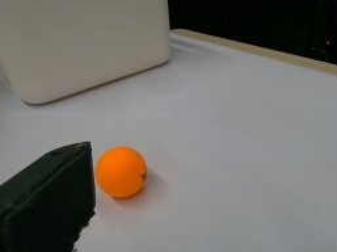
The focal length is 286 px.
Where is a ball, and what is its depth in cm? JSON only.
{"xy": [121, 171], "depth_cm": 21.2}
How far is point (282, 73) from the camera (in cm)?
42.1
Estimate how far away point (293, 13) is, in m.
1.43
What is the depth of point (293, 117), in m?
0.31
